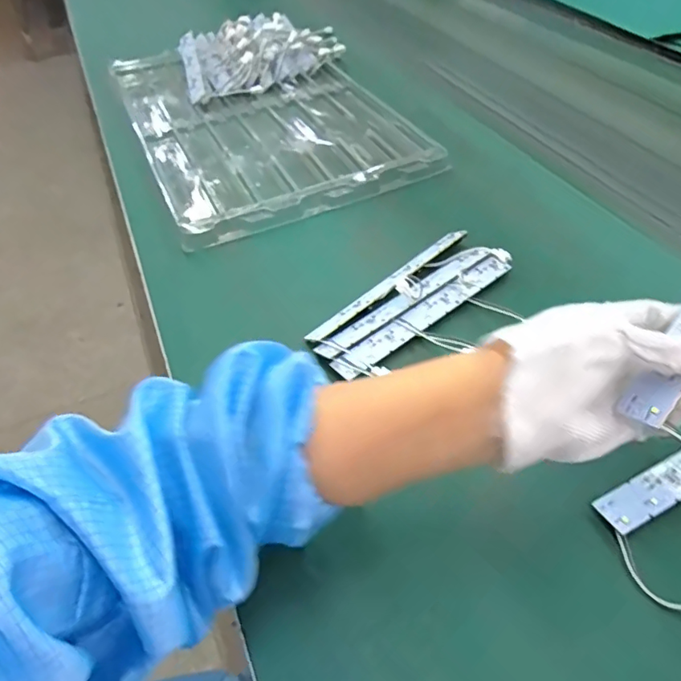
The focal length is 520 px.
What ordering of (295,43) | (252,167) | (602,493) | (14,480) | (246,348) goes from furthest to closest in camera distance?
1. (295,43)
2. (252,167)
3. (602,493)
4. (246,348)
5. (14,480)

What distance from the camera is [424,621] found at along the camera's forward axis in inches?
11.84

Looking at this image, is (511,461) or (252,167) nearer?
(511,461)

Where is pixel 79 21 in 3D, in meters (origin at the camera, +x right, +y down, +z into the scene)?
(-0.509, -0.621, 1.014)

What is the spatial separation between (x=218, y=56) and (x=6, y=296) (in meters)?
1.101

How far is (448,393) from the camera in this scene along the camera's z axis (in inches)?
10.33

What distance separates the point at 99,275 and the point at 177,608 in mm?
1479

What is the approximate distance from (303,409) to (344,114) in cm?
55.1

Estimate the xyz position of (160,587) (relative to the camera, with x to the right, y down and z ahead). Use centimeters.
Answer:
(-7.8, 10.7, 22.7)

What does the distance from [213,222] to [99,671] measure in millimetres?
411

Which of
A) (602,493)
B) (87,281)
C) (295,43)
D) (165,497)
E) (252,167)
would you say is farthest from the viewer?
(87,281)

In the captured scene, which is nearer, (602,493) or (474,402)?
(474,402)

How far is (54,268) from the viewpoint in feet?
5.094

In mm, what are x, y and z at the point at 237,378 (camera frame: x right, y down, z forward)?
(-56, 21, 281)

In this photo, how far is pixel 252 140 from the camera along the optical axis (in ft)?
2.182

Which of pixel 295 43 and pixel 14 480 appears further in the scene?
pixel 295 43

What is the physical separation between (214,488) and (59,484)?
67 mm

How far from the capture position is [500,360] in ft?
0.841

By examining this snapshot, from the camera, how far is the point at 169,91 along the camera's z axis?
2.674 feet

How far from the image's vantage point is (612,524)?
321mm

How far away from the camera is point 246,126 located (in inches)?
27.30

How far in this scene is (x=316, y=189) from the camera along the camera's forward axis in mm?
569

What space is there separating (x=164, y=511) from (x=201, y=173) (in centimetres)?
47.5
